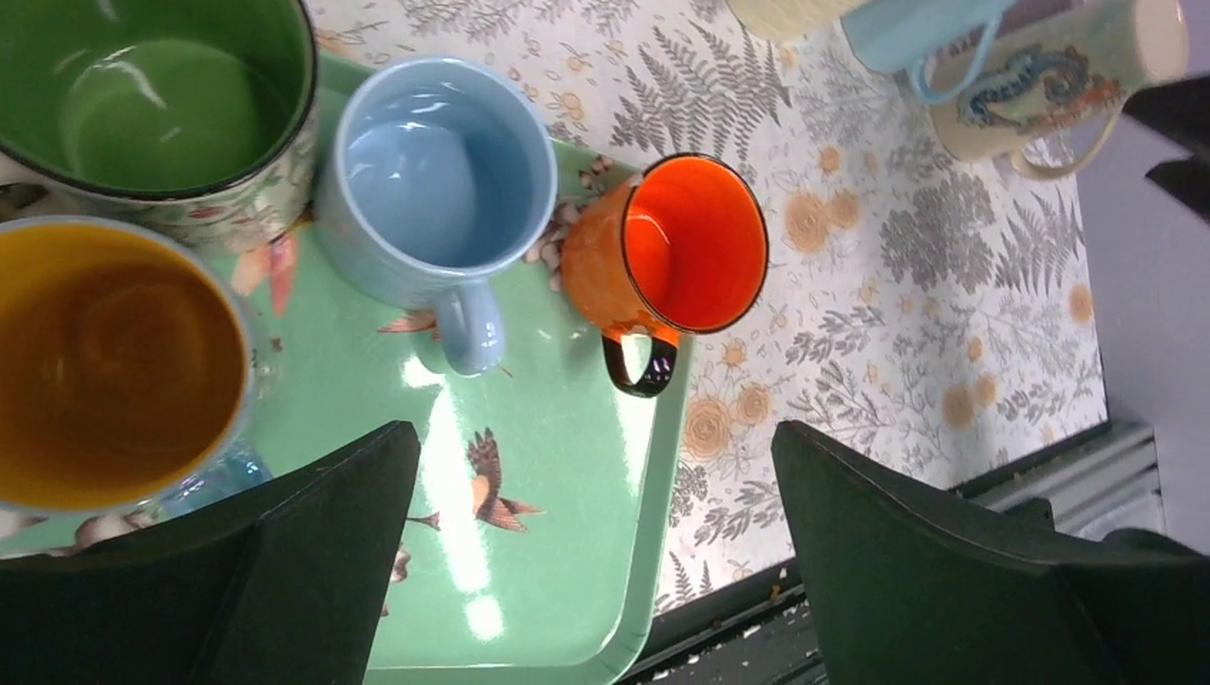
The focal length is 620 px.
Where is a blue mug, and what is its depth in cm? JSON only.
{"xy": [434, 196], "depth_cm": 32.4}
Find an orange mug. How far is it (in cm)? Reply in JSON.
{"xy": [665, 249], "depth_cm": 38.5}
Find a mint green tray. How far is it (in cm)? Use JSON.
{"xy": [522, 600], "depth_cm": 34.5}
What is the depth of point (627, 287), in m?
0.288
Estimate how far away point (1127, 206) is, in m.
0.624
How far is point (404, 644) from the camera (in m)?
0.316
